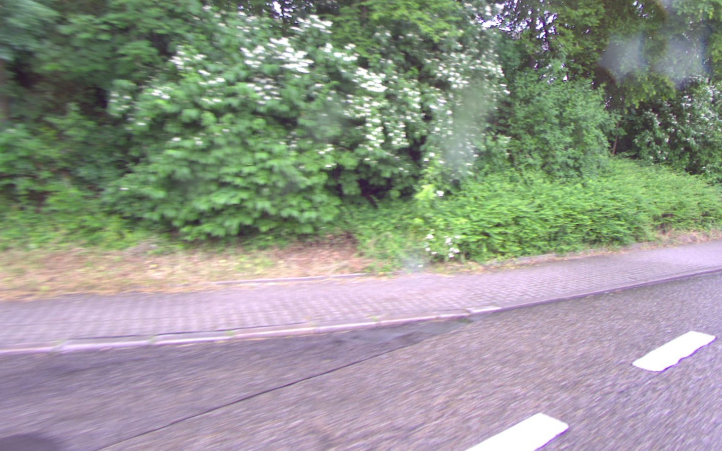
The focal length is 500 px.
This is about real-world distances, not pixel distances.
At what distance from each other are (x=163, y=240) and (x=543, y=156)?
24.9ft

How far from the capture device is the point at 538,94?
11525 mm

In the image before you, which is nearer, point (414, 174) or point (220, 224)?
point (220, 224)

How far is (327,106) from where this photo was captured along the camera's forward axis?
779 centimetres

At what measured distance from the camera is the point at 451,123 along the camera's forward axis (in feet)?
28.4

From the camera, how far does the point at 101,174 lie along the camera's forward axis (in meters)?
7.94

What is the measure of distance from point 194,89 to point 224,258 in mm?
2420

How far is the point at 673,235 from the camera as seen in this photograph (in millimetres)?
11529

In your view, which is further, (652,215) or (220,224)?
(652,215)

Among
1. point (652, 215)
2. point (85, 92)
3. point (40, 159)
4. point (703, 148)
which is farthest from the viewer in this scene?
point (703, 148)

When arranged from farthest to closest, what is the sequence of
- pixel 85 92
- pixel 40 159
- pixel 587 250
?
pixel 587 250 > pixel 85 92 > pixel 40 159

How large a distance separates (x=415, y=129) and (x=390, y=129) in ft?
1.47

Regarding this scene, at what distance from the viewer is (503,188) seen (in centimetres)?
945

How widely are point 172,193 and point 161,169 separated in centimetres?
54

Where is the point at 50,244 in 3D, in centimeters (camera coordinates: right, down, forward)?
(-442, 26, 726)

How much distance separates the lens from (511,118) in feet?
35.4

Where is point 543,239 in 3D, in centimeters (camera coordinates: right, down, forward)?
(349, 25, 959)

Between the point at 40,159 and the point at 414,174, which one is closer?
the point at 40,159

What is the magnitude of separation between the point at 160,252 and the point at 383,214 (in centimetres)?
361

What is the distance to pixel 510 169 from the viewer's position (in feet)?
33.6

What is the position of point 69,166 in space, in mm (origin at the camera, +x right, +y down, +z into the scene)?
(-4502, -880, 7768)

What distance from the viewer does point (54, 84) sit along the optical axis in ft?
27.4

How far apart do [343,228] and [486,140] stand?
3292mm
